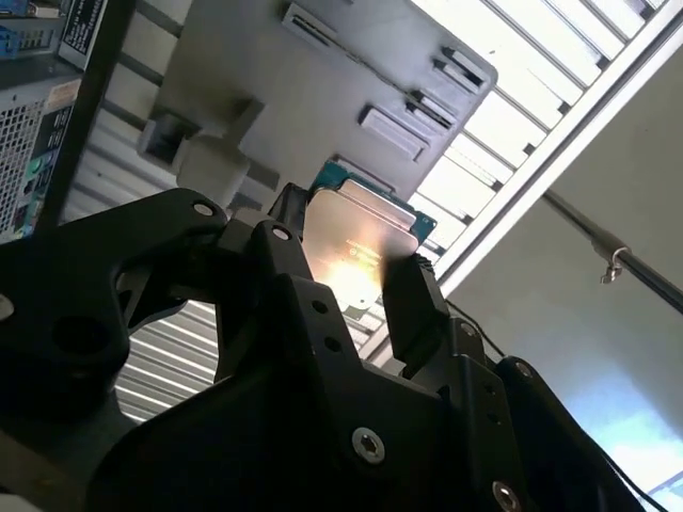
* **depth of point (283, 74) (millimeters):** 317
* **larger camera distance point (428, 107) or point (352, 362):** point (428, 107)
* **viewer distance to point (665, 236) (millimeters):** 1375
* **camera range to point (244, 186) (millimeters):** 360
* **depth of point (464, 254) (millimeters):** 413
